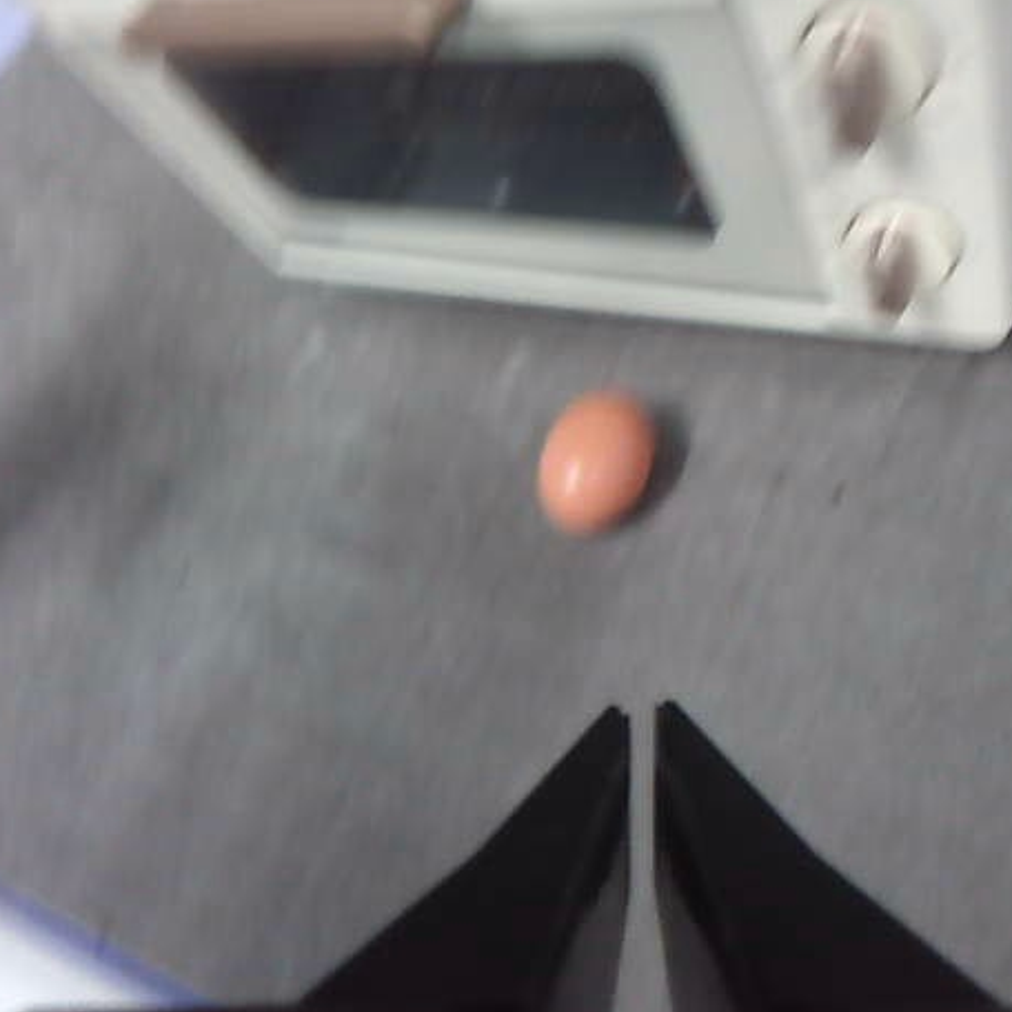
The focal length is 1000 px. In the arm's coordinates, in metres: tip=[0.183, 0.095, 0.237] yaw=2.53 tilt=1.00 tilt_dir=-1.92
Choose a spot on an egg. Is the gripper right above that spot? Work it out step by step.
Egg: pixel (595, 460)
Spot straight below the gripper: (904, 979)
Error right in the picture ≈ -0.083 m
Error up in the picture ≈ 0.175 m
Picture right, in the arm's axes = (cos(yaw), sin(yaw)) = (cos(2.53), sin(2.53)) = (-0.819, 0.574)
Picture up, in the arm's axes = (-sin(yaw), cos(yaw)) = (-0.574, -0.819)
Move = error right * picture right + error up * picture up = -0.083 * (-0.819, 0.574) + 0.175 * (-0.574, -0.819) = (-0.032, -0.191) m
Target = tip + move = (0.183, 0.095) + (-0.032, -0.191) = (0.151, -0.096) m
Distance to move = sqrt((-0.032)^2 + (-0.191)^2) = 0.194 m
Lined up (within 0.02 m)? 0.194 >= 0.02, so no
